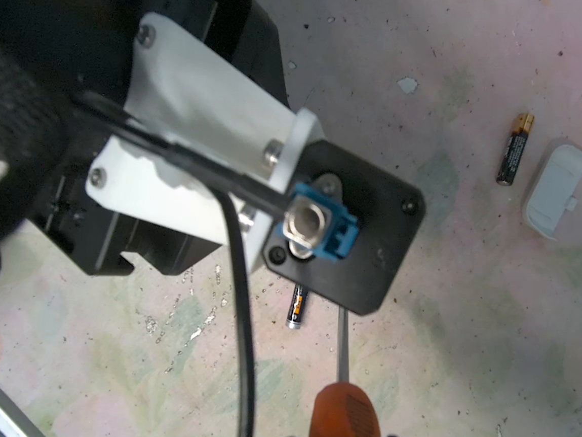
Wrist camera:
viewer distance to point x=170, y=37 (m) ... 0.10
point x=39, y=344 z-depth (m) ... 0.22
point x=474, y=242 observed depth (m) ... 0.21
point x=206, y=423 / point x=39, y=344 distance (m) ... 0.11
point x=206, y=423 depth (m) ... 0.22
